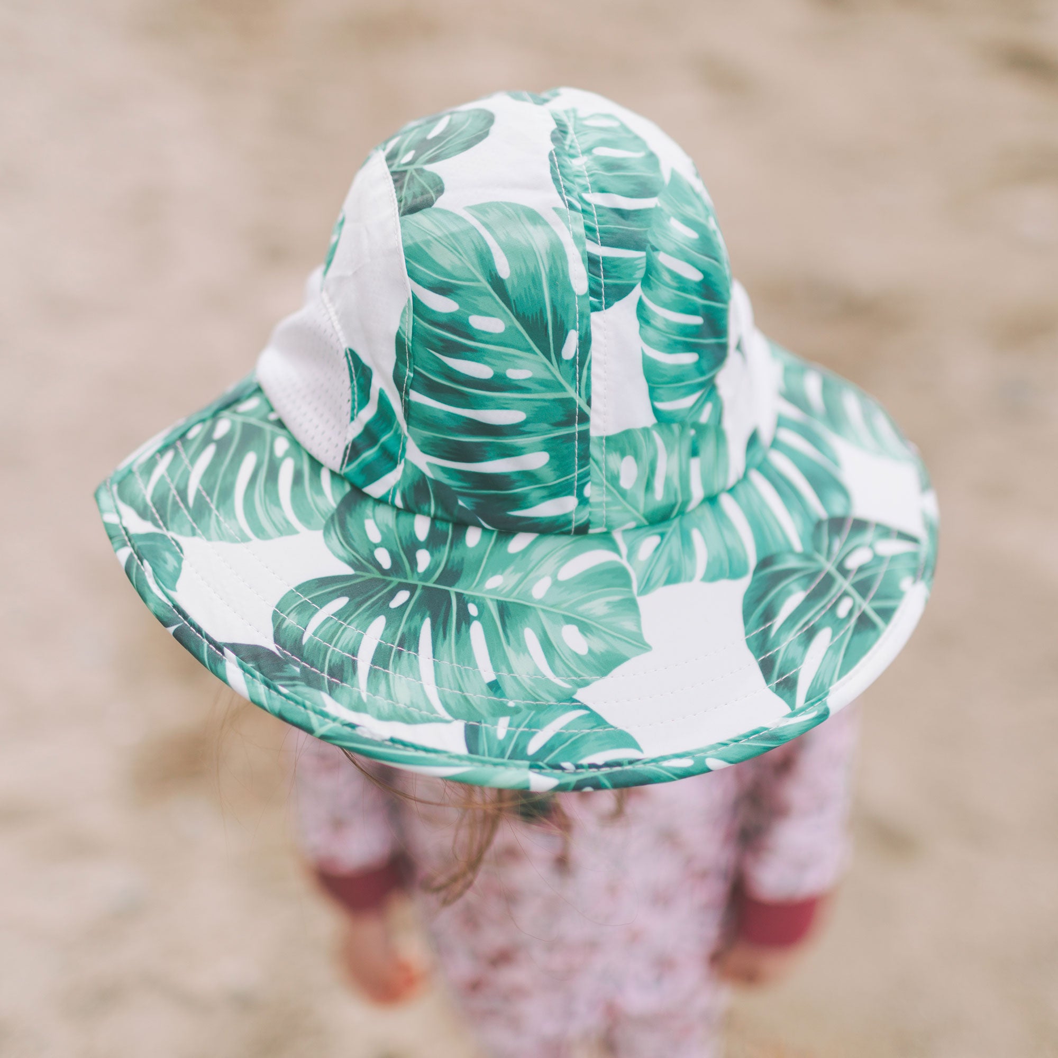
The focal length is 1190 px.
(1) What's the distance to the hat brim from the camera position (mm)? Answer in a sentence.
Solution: From the viewpoint of this photo, the hat brim is 427 mm away.
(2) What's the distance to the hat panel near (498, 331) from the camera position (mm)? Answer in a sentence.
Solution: From the viewpoint of this photo, the hat panel near (498, 331) is 407 mm away.
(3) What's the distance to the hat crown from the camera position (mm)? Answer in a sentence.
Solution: From the viewpoint of this photo, the hat crown is 407 mm away.
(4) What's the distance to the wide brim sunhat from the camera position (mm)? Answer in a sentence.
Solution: From the viewpoint of this photo, the wide brim sunhat is 424 mm away.
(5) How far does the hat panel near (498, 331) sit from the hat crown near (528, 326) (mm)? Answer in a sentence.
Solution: The actual distance between the hat crown near (528, 326) and the hat panel near (498, 331) is close to 10 mm.
